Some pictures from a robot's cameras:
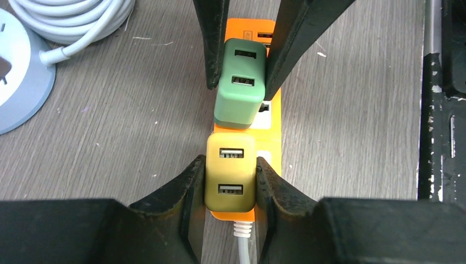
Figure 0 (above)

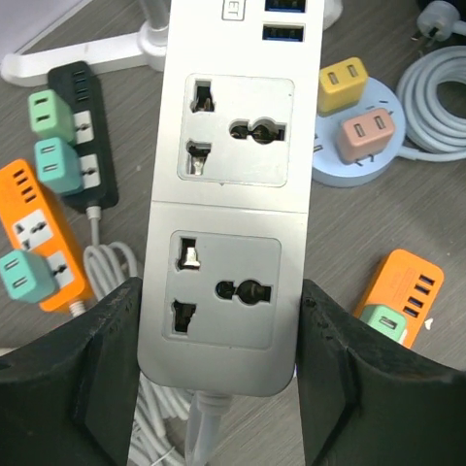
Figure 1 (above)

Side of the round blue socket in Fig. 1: right.
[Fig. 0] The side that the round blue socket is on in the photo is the left.
